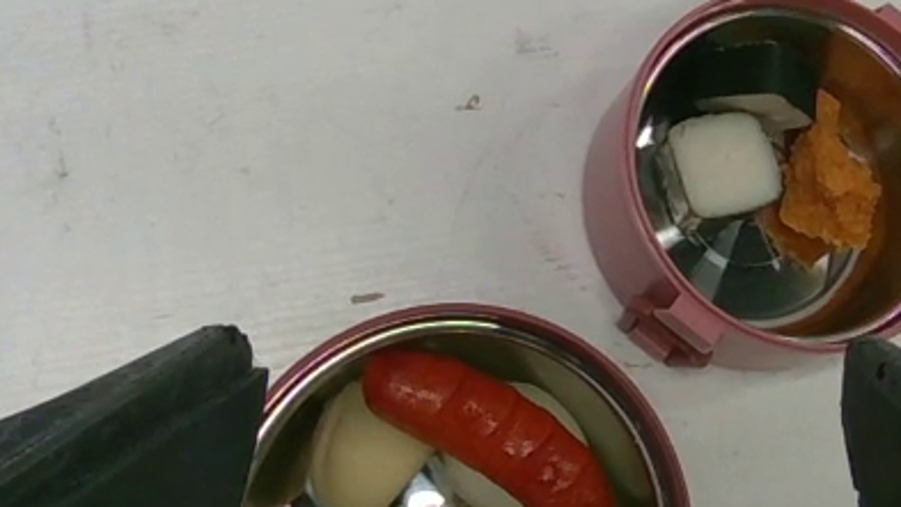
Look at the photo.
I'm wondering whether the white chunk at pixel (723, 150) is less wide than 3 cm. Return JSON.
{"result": false}

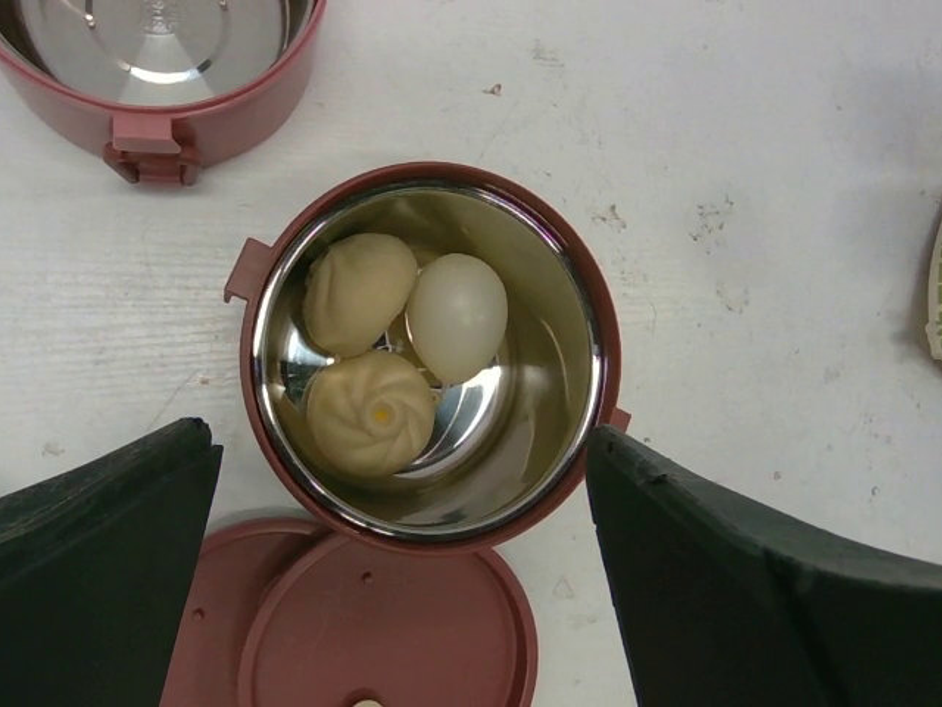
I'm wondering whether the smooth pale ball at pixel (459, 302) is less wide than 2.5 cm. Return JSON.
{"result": false}

